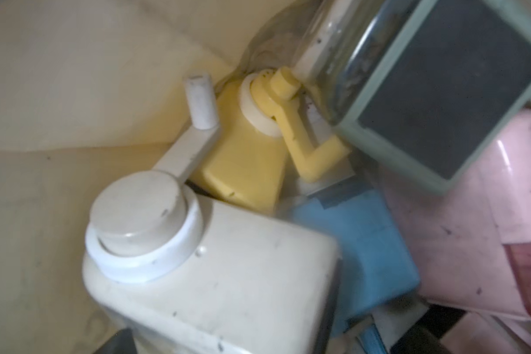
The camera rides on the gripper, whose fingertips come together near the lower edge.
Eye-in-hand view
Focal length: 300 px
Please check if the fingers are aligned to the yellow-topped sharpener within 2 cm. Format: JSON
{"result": false}
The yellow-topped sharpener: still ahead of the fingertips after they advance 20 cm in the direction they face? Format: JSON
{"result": false}
